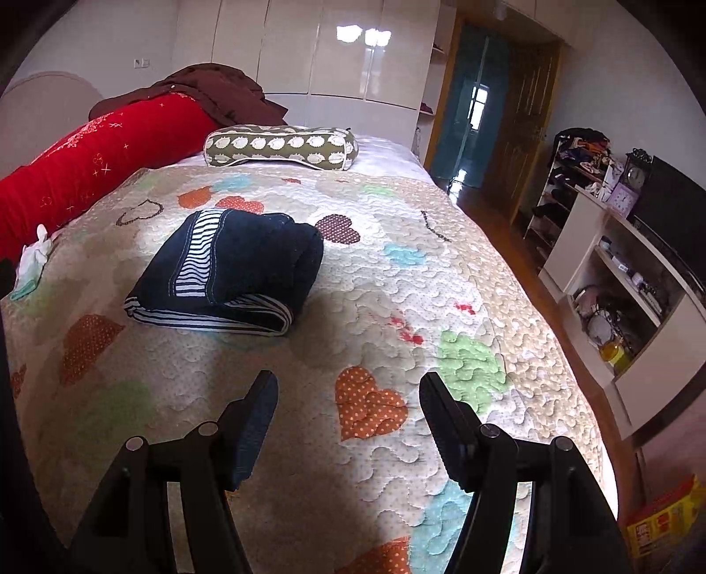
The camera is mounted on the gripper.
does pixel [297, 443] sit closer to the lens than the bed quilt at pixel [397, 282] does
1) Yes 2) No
1) Yes
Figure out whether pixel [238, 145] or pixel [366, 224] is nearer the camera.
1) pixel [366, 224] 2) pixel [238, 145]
1) pixel [366, 224]
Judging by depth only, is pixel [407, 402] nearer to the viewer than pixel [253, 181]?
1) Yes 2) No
1) Yes
